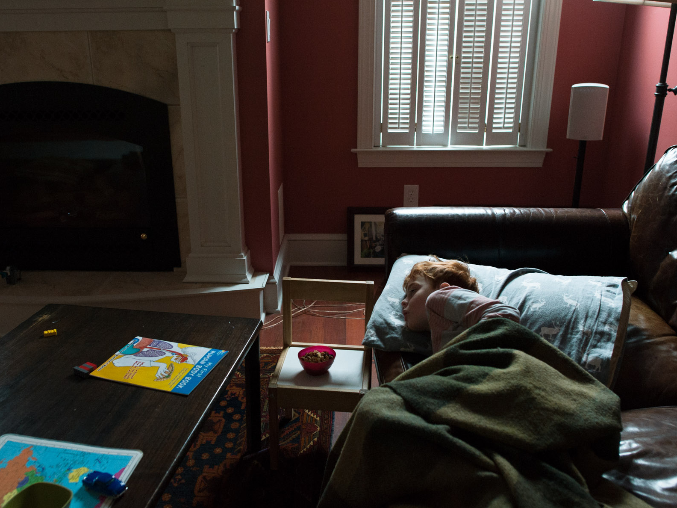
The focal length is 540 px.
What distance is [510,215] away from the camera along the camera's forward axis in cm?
191

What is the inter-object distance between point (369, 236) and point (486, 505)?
2408 millimetres

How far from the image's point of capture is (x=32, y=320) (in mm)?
1610

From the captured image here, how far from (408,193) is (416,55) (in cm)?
76

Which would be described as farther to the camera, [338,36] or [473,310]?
[338,36]

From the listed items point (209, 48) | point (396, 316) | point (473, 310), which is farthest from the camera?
point (209, 48)

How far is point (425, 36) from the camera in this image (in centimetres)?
292

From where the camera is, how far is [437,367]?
1120 millimetres

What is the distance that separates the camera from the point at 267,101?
244 centimetres

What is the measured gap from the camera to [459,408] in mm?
976

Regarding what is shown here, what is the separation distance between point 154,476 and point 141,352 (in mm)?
480

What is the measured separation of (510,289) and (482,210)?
1.58 ft

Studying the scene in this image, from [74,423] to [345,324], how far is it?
1.61 m

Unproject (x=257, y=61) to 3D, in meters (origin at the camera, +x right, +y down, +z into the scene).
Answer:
(-0.35, -0.84, 2.37)

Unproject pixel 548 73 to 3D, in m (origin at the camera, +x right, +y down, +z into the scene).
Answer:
(1.14, -0.98, 2.94)

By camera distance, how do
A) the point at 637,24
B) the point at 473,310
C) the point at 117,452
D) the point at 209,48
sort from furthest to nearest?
the point at 637,24 > the point at 209,48 > the point at 473,310 > the point at 117,452

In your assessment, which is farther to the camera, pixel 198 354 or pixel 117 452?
pixel 198 354

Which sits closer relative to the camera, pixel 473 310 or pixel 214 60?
pixel 473 310

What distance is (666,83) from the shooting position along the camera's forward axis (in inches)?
85.2

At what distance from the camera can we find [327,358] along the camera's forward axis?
1.57 meters

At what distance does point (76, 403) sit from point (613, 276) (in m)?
1.49

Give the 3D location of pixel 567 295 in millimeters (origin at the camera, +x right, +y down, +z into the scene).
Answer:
(604, 108, 1433)

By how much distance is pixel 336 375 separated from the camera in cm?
157
